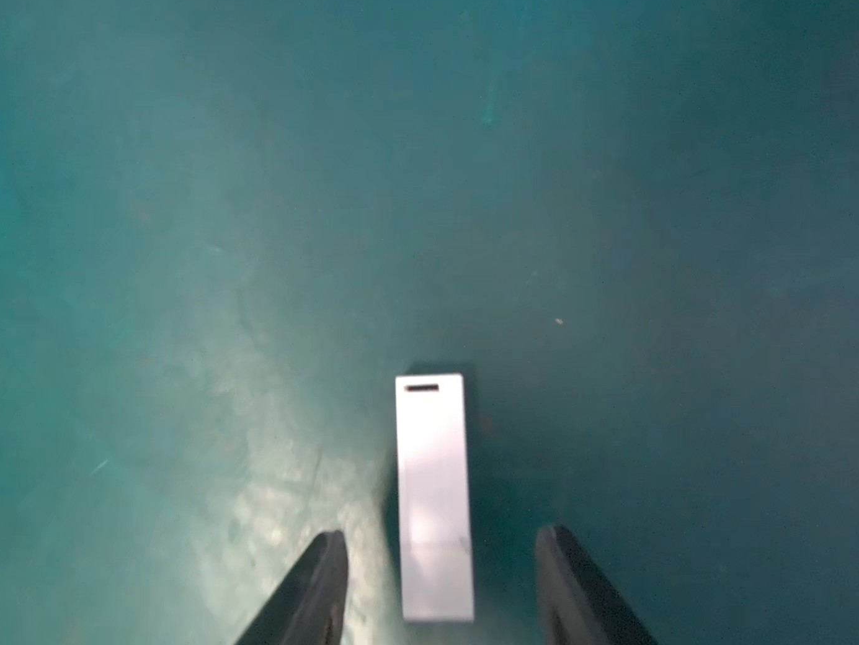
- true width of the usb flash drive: 18 mm
